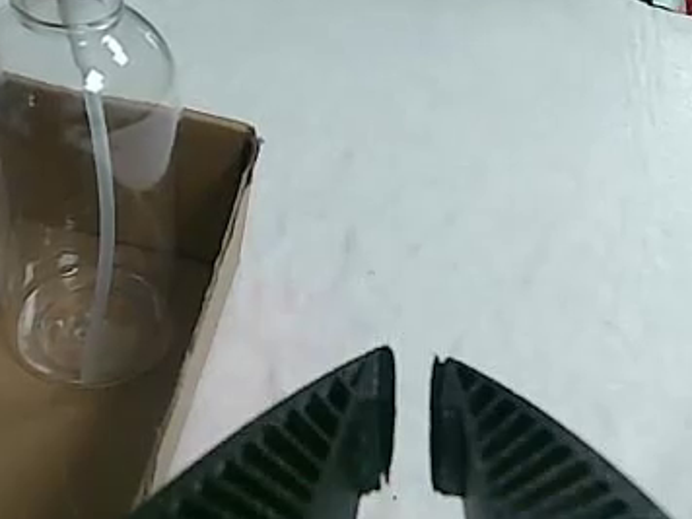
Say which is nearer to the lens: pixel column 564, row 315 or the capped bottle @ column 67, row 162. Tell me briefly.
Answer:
The capped bottle @ column 67, row 162.
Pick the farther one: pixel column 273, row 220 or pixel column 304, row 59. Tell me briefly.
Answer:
I'd go with pixel column 304, row 59.
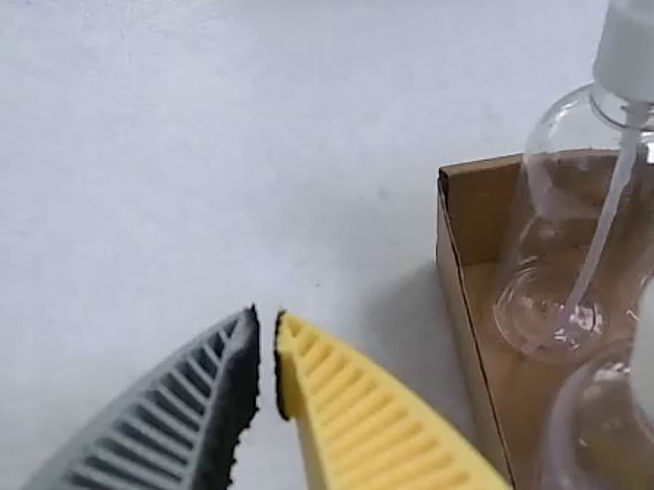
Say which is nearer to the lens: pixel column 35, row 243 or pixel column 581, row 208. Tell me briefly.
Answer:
Pixel column 581, row 208.
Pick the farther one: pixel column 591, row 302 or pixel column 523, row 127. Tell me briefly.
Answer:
I'd go with pixel column 523, row 127.
